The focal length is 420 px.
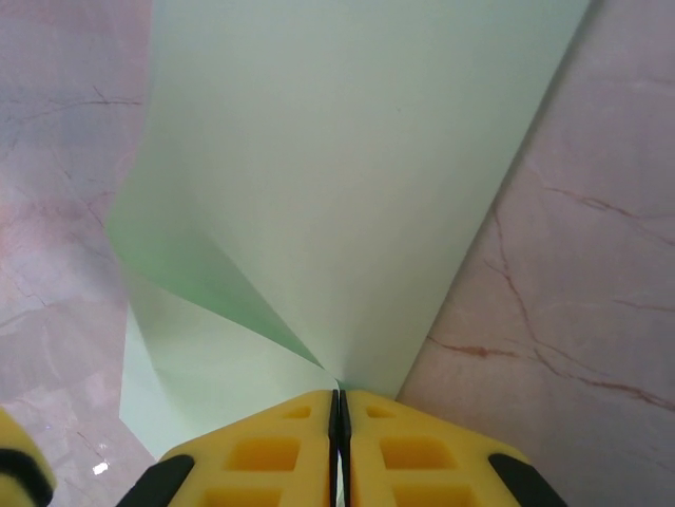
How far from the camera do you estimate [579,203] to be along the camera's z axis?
6.0 centimetres

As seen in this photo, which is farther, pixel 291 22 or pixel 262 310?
pixel 262 310

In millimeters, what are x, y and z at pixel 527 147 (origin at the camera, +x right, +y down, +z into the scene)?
(30, -16, 63)

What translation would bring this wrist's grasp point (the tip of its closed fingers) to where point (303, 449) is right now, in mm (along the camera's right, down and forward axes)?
(-6, -5, -28)

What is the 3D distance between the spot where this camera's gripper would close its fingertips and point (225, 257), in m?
0.048

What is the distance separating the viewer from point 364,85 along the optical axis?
2.98 inches

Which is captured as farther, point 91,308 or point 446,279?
point 91,308

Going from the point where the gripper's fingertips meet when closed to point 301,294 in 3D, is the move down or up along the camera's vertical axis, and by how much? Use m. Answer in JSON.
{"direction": "up", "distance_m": 0.026}

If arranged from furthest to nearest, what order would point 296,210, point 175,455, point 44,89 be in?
point 44,89 → point 296,210 → point 175,455

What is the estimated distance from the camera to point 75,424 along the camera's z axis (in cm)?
20.2

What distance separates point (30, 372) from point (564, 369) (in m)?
0.262

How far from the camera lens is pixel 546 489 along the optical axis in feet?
0.177

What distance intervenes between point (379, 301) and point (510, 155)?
37mm

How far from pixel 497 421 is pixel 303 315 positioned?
46 mm

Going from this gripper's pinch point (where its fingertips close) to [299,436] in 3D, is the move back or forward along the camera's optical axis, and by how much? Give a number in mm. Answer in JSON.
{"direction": "back", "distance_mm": 24}

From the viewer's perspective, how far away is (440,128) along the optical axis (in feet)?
0.228

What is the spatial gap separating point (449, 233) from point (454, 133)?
0.017m

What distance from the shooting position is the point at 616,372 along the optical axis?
0.205 ft

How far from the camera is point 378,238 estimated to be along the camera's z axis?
0.266 ft

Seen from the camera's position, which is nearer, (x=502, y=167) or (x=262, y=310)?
(x=502, y=167)

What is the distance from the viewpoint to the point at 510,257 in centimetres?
6.8

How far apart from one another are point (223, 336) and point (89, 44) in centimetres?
9.7

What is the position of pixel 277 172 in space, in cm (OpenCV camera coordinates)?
(-1.2, -1.8, 9.2)

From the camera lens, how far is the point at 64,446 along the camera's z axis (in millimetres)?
219

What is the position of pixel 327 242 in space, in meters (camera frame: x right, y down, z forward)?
(-0.001, -0.003, 0.088)

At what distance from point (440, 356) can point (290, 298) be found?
1.44 inches

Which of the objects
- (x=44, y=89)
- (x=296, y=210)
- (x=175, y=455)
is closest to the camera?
(x=175, y=455)
